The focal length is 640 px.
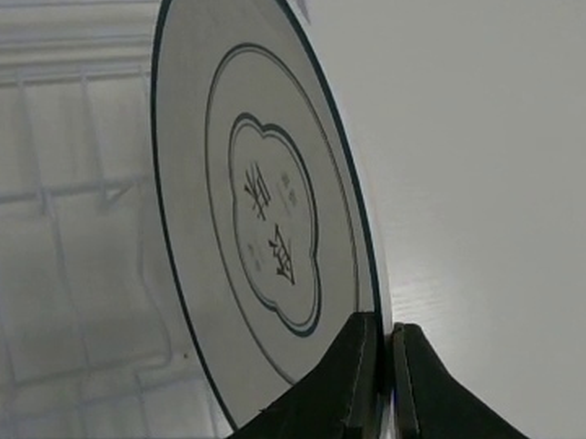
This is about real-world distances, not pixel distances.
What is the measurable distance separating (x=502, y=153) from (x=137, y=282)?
0.834 ft

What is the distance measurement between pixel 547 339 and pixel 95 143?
1.023 feet

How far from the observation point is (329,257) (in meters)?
0.171

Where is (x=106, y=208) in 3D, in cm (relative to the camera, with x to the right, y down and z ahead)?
(-10.1, -0.6, 37.4)

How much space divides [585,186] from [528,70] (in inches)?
3.74

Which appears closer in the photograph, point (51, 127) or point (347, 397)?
point (347, 397)

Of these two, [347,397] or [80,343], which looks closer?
[347,397]

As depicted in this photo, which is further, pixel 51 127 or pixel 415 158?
pixel 415 158

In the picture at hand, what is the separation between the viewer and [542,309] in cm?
42.1

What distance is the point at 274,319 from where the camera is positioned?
0.216 metres

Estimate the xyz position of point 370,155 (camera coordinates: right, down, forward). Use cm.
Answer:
(5.1, -4.2, 41.5)

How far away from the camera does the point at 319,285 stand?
0.595 feet

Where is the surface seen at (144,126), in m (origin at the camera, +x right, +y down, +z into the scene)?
(-0.083, -0.053, 0.386)

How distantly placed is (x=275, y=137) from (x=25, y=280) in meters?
0.228

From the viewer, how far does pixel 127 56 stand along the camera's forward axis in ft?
1.285

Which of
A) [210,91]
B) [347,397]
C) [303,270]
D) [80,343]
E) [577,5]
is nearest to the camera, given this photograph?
[347,397]

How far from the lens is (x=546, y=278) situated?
0.426 metres

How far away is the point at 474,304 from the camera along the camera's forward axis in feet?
1.349

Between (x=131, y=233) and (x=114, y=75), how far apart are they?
92 mm

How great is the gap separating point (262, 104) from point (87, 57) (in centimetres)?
23.6

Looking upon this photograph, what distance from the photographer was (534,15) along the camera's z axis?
0.463 meters

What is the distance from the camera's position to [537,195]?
0.437 meters

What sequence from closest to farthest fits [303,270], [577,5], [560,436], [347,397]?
[347,397] < [303,270] < [560,436] < [577,5]
